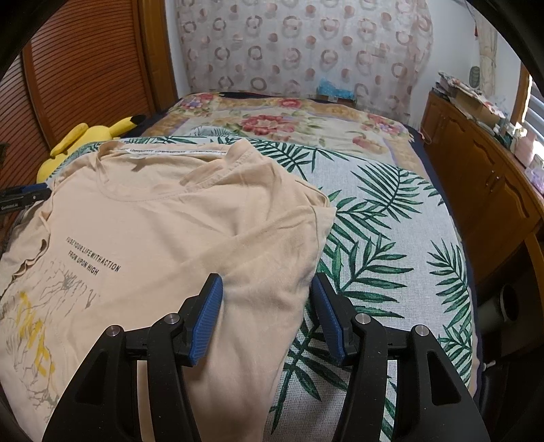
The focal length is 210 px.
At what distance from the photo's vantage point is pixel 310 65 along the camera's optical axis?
135.5 cm

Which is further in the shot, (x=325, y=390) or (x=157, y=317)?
(x=157, y=317)

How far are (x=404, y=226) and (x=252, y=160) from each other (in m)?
0.149

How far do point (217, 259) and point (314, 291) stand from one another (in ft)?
0.208

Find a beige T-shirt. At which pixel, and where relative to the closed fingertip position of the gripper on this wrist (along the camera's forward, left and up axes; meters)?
[170,231], offset (0.022, 0.076, 0.032)

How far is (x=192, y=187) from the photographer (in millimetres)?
182

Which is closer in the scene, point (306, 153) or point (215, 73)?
point (306, 153)

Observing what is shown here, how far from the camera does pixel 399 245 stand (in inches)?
5.48

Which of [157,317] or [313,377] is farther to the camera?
[157,317]

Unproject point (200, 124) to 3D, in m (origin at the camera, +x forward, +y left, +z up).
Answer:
(0.916, 0.327, 0.498)

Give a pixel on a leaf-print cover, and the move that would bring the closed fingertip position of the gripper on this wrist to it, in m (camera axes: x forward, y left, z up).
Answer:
(391, 221), offset (0.025, -0.105, 0.040)

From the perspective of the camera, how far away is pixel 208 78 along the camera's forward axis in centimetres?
160.8

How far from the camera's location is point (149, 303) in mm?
115

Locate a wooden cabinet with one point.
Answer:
(483, 177)

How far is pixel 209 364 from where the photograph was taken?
8.7 centimetres

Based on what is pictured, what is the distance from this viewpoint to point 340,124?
892 millimetres

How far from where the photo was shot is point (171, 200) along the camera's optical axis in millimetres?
174

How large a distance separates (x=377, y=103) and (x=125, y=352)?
201.8 cm

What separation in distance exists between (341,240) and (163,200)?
0.156 metres

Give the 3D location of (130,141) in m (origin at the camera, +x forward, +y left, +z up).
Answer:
(0.274, 0.226, 0.140)

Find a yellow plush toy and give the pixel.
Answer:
(88, 136)
